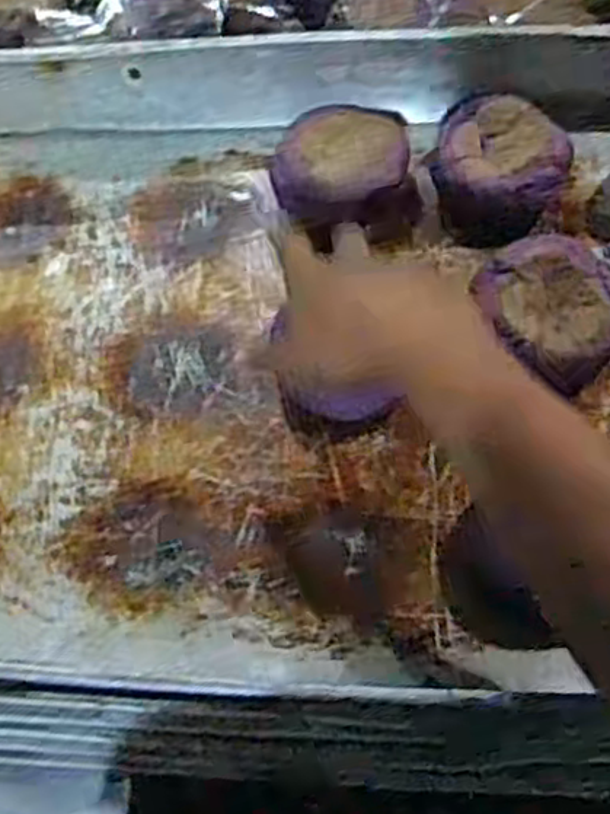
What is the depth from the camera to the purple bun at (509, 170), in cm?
60.8
